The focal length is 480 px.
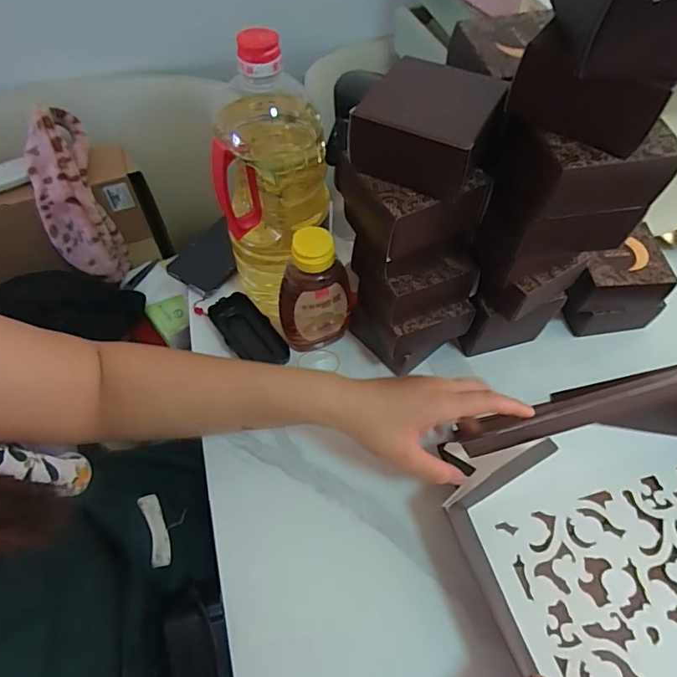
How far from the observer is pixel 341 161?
407 mm

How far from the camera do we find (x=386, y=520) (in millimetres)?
453

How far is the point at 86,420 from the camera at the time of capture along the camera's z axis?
0.382 metres

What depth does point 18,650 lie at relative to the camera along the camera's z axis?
0.260 meters

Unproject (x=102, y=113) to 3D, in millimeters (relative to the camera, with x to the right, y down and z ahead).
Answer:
(-374, -356, 749)

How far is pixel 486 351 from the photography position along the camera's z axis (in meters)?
0.558

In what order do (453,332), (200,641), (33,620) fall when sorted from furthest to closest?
(453,332) → (200,641) → (33,620)

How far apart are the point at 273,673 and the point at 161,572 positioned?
0.423ft

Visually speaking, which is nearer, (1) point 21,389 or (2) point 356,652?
(1) point 21,389

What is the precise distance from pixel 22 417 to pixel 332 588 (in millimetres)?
297

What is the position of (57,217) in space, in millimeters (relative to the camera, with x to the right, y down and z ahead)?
(-368, -157, 615)

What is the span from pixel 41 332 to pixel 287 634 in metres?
0.325

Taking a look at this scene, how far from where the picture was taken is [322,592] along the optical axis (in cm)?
42.8

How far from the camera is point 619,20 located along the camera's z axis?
0.250 metres

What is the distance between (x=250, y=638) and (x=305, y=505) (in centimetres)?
12.1

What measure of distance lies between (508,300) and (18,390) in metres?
0.417

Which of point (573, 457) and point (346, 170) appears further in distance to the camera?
point (573, 457)

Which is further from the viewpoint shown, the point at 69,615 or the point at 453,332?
the point at 453,332

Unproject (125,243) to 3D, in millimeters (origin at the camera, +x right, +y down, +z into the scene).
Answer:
(-318, -142, 702)

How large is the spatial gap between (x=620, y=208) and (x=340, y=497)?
13.41 inches

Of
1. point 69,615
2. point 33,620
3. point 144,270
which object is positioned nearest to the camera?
point 33,620

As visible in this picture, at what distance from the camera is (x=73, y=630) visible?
0.329 meters

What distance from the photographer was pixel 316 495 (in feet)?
1.544
